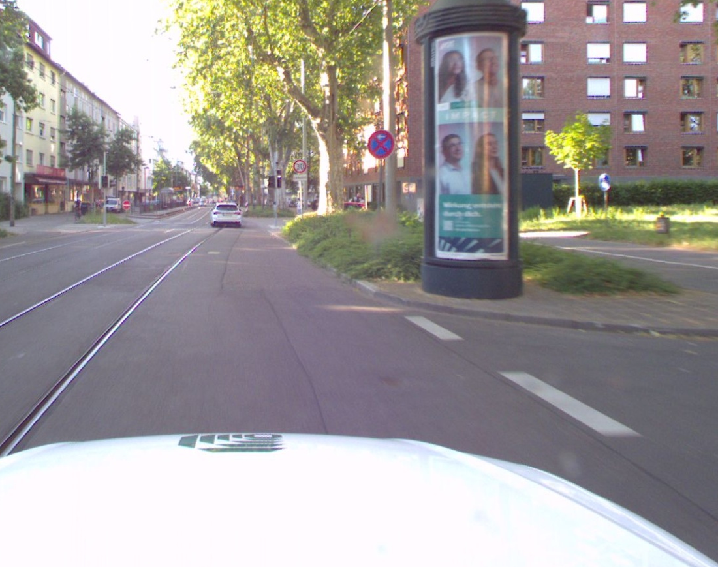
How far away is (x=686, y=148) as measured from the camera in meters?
61.2

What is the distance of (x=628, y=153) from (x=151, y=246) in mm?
50846

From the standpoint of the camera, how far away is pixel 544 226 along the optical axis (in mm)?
29594

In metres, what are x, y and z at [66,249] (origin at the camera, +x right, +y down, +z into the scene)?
(-8.99, -0.93, 18.02)

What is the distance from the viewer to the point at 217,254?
17.9 meters

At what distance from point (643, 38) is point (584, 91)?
6832 mm

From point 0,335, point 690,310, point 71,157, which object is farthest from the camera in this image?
point 71,157

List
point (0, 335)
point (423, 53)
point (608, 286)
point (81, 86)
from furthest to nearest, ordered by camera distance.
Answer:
point (81, 86) > point (608, 286) > point (423, 53) > point (0, 335)

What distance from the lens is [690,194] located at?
172 feet

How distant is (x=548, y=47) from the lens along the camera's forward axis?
5737cm

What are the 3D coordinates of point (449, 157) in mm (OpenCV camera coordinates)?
(1285, -1930, 10037)

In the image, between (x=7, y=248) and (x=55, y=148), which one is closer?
(x=7, y=248)

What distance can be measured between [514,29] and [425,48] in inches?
51.1

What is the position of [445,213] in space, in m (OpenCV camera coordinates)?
(1.23, -1.10, 10.26)

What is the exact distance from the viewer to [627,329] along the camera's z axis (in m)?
8.68

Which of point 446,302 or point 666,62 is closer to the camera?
point 446,302

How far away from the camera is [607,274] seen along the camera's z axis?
1101 centimetres

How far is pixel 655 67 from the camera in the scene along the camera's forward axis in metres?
59.6

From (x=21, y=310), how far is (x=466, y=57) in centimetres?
755

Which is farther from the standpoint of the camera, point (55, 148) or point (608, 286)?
point (55, 148)

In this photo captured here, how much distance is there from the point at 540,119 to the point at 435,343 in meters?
54.9

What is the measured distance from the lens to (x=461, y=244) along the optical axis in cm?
1019

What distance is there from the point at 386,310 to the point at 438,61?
155 inches
